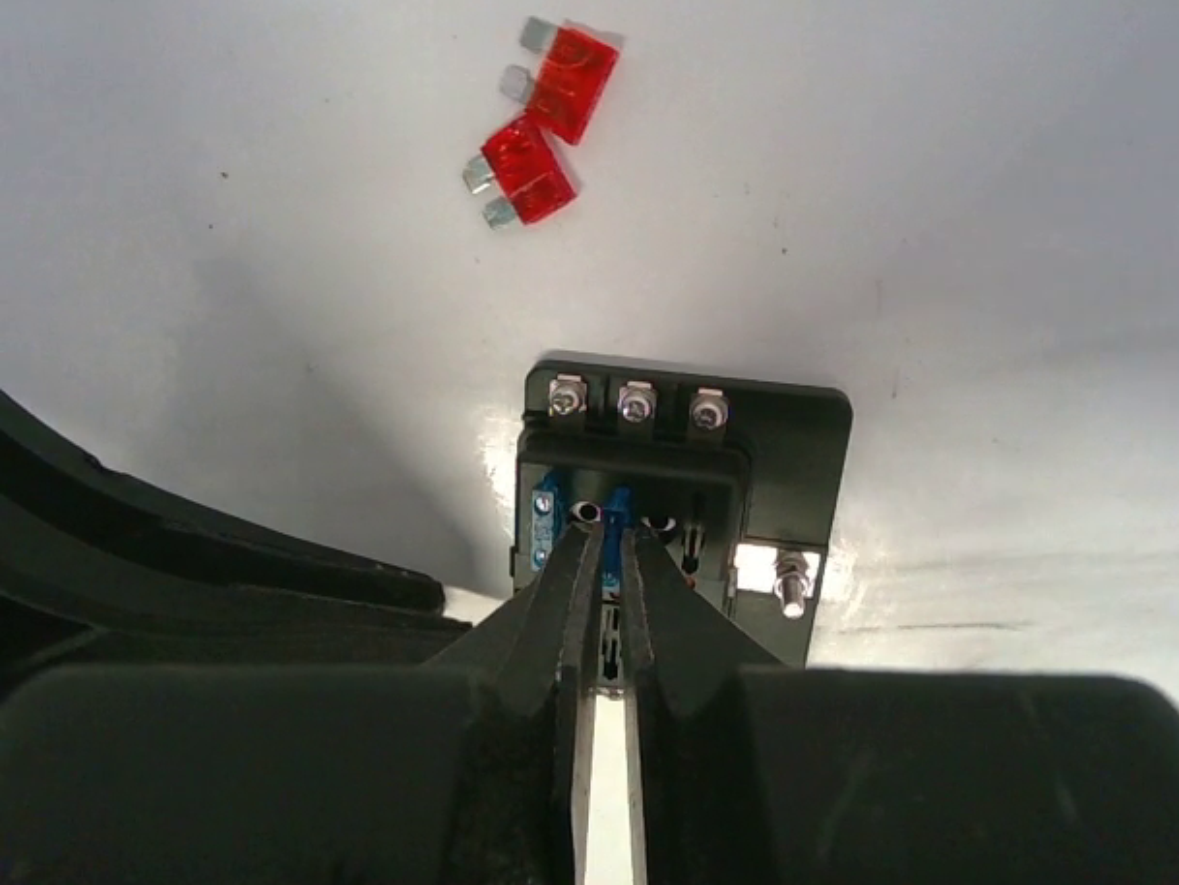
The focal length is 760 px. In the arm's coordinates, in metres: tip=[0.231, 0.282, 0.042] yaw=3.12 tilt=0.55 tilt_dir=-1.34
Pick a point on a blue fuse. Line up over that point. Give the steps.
Blue fuse: pixel (622, 504)
Spot straight below the gripper: (606, 517)
Gap right in the picture: about 0.004 m
Gap up in the picture: about 0.002 m
Picture right, in the arm's axes = (cos(yaw), sin(yaw)) = (cos(3.12), sin(3.12)) = (-1.000, 0.022)
Picture up, in the arm's axes = (-sin(yaw), cos(yaw)) = (-0.022, -1.000)
Move = gap right * picture right + gap up * picture up = 0.004 * (-1.000, 0.022) + 0.002 * (-0.022, -1.000) = (-0.004, -0.002) m
New position = tip + move = (0.231, 0.282) + (-0.004, -0.002) = (0.227, 0.280) m
Length of the move = sqrt((-0.004)^2 + (-0.002)^2) = 0.004 m
Lined up before moving (within 0.02 m)? 0.004 < 0.02, so yes
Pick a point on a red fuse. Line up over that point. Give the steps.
Red fuse: pixel (517, 163)
Spot straight below the gripper: (606, 517)
Gap right in the picture: about -0.020 m
Gap up in the picture: about 0.070 m
Picture right, in the arm's axes = (cos(yaw), sin(yaw)) = (cos(3.12), sin(3.12)) = (-1.000, 0.022)
Picture up, in the arm's axes = (-sin(yaw), cos(yaw)) = (-0.022, -1.000)
Move = gap right * picture right + gap up * picture up = -0.020 * (-1.000, 0.022) + 0.070 * (-0.022, -1.000) = (0.018, -0.070) m
New position = tip + move = (0.231, 0.282) + (0.018, -0.070) = (0.249, 0.212) m
Length of the move = sqrt(0.018^2 + (-0.070)^2) = 0.072 m
Lined up before moving (within 0.02 m)? 0.072 >= 0.02, so no
